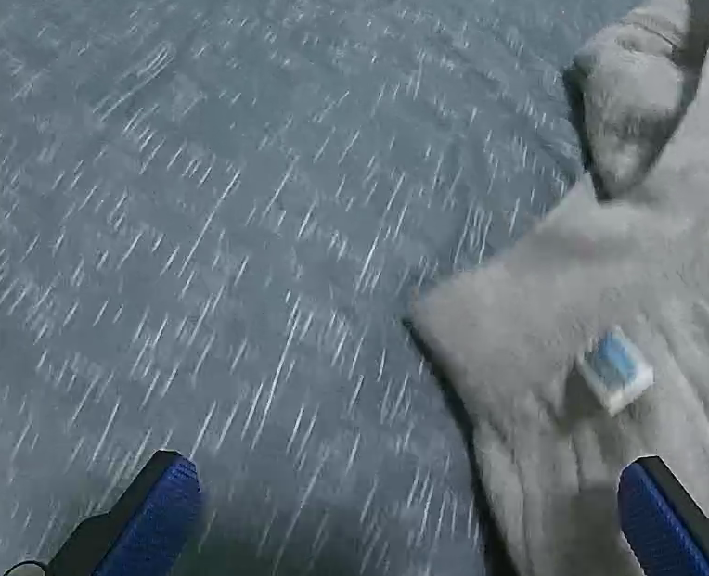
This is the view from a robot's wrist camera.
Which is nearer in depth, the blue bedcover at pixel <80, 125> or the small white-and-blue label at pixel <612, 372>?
Looks like the small white-and-blue label.
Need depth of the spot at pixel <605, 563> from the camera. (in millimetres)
113 millimetres or so.
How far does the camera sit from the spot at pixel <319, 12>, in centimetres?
About 24.0 centimetres.
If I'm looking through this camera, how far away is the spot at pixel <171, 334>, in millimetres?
The camera is 153 millimetres from the spot at pixel <171, 334>.
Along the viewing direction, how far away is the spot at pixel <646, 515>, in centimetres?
Its depth is about 9.1 centimetres.
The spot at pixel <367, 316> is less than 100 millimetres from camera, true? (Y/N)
N
